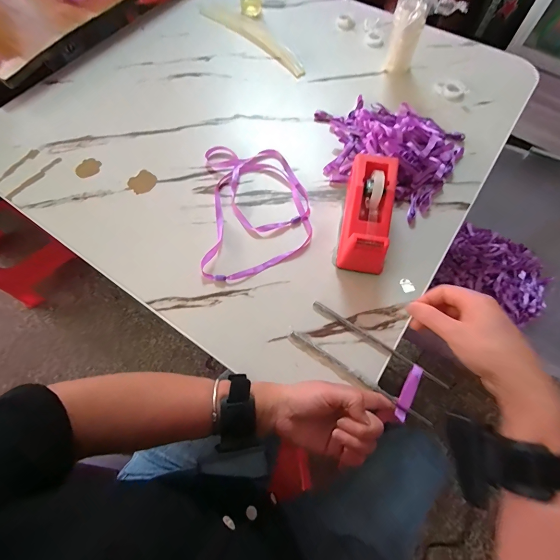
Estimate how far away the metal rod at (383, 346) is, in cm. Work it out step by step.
Edges: (313, 304), (450, 388)
Actual size ≈ 19.9 cm
Apparent size = √((450 - 313)² + (388 - 304)²) = 161 px
Focal length ≈ 290 px
Depth = focal length × actual size / apparent size = 290 × 19.9 / 161 = 35.8 cm
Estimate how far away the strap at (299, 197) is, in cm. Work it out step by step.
Edges: (225, 147), (226, 283)
Actual size ≈ 20.4 cm
Apparent size = √((226 - 225)² + (283 - 147)²) = 136 px
Depth = focal length × actual size / apparent size = 290 × 20.4 / 136 = 43.5 cm
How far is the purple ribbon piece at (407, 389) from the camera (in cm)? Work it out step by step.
Edges: (418, 365), (398, 419)
Actual size ≈ 6.5 cm
Apparent size = √((418 - 398)² + (419 - 365)²) = 58 px
Depth = focal length × actual size / apparent size = 290 × 6.5 / 58 = 32.5 cm
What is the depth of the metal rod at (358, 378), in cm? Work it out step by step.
Edges: (292, 331), (428, 426)
Actual size ≈ 19.5 cm
Apparent size = √((428 - 292)² + (426 - 331)²) = 166 px
Depth = focal length × actual size / apparent size = 290 × 19.5 / 166 = 34.1 cm
